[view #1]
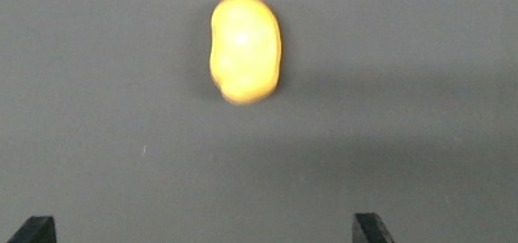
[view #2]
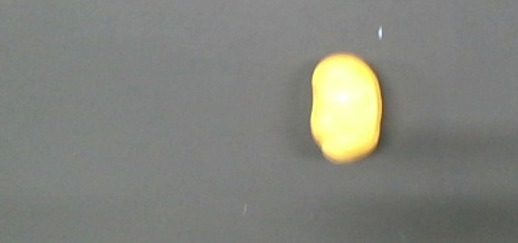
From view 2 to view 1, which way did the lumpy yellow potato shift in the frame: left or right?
left

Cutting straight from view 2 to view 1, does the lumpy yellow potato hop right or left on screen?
left

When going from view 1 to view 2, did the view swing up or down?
up

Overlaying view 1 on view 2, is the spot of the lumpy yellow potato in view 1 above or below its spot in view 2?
above

